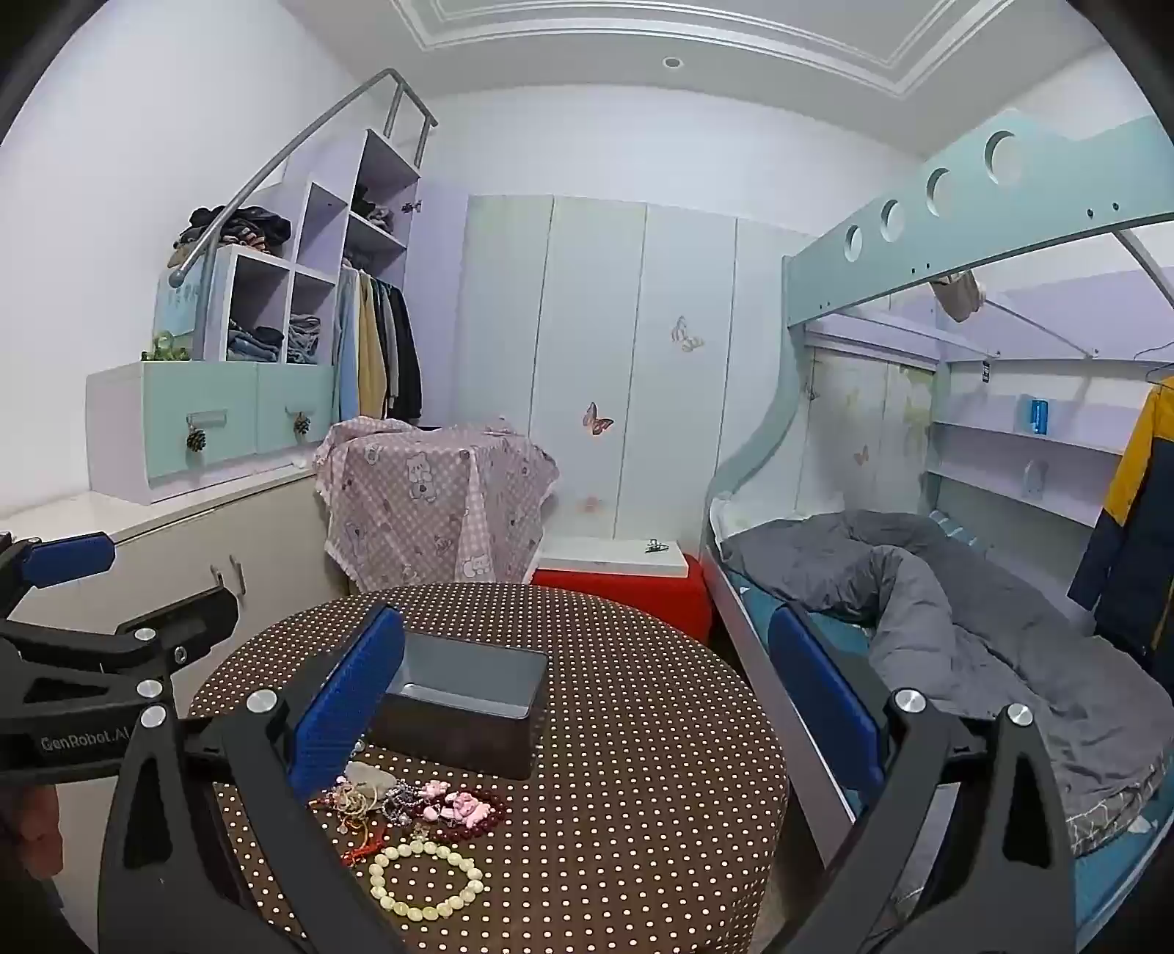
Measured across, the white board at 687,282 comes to thirty-eight centimetres.
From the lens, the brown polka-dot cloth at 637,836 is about twenty-four centimetres away.
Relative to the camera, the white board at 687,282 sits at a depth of one hundred seventy centimetres.
